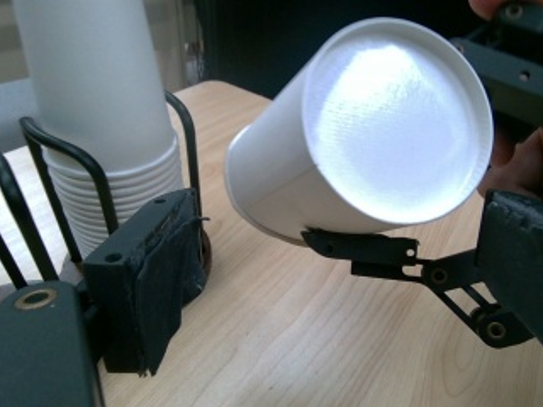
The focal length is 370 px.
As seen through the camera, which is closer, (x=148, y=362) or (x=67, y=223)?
(x=148, y=362)

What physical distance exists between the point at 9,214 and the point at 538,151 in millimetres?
396

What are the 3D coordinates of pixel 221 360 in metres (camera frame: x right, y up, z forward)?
(-0.032, -0.102, 0.241)

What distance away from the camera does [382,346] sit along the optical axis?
250mm

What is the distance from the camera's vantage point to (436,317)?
27.0 centimetres

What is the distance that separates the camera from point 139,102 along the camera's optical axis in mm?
201

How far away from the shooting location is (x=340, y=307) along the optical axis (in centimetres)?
27.5

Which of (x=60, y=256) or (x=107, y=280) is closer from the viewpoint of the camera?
(x=107, y=280)

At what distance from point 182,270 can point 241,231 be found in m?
0.241

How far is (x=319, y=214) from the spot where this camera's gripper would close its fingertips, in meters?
0.008

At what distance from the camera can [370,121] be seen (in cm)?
10.4

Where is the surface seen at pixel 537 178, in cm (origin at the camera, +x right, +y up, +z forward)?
(11.9, 1.1, 15.4)

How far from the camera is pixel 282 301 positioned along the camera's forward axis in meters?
0.278

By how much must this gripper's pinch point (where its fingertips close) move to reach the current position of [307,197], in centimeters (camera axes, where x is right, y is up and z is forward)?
(-0.8, 0.9, 0.1)

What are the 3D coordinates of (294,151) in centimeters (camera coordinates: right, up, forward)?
(0.7, 1.5, 10.5)

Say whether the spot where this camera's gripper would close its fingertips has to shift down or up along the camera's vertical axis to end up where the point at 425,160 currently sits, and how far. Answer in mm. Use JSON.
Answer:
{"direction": "up", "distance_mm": 20}

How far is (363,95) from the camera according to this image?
0.341 ft

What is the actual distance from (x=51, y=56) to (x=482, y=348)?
0.314m

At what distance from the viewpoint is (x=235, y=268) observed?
0.301m

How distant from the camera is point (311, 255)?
31.6cm

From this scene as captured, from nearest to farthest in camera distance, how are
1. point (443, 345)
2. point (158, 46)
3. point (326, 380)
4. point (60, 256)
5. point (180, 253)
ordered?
point (180, 253) → point (326, 380) → point (443, 345) → point (60, 256) → point (158, 46)

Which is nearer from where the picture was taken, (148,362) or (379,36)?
(148,362)

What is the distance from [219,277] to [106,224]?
107 millimetres

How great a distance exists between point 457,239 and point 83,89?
0.322 metres

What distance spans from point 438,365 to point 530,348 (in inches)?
2.95

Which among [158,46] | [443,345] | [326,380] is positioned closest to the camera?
[326,380]

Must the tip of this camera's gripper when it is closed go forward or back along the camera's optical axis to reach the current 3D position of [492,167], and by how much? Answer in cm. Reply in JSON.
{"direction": "forward", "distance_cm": 5.4}
